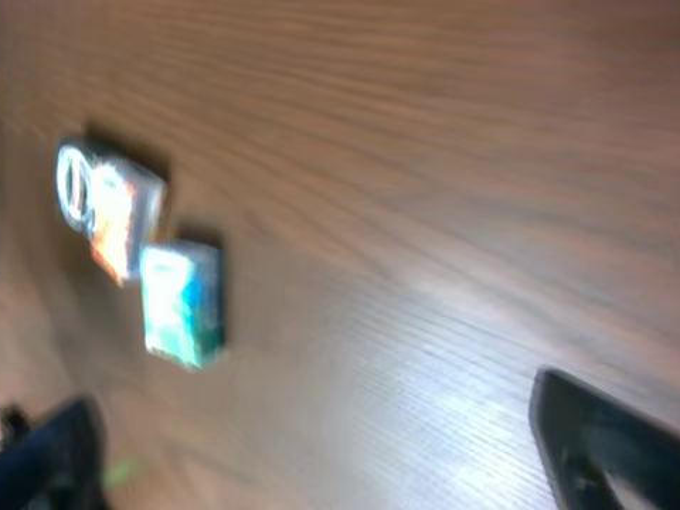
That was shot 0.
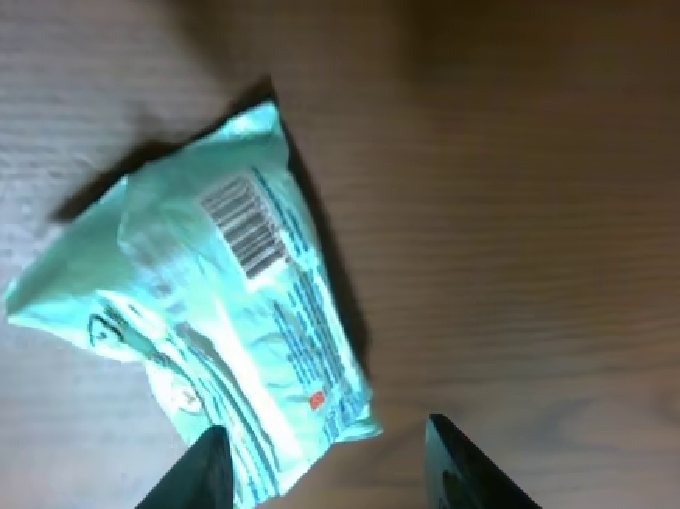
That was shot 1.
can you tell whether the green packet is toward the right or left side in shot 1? Left.
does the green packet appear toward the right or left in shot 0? Left.
